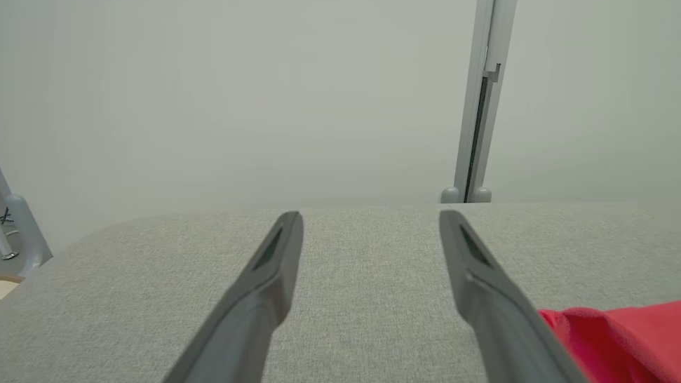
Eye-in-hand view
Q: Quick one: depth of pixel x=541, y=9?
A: 0.594 m
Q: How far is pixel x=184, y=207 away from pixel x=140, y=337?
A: 0.574 m
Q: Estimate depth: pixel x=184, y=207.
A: 0.797 m
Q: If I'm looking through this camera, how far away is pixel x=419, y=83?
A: 0.668 m
